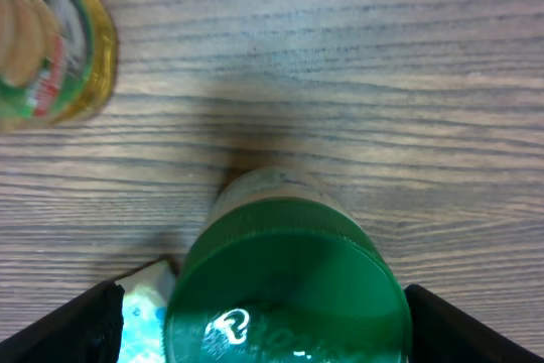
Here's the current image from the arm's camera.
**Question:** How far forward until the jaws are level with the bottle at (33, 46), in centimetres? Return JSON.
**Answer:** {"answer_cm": 3.1}

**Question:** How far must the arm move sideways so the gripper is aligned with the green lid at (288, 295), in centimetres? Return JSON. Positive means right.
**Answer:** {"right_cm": 0.5}

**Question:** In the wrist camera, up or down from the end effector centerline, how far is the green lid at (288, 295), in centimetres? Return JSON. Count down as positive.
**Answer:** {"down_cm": -1.5}

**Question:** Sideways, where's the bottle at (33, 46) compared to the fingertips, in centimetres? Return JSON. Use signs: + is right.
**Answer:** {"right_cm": -7.0}

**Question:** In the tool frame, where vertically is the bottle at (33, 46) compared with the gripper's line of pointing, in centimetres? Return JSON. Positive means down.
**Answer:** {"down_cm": -6.7}

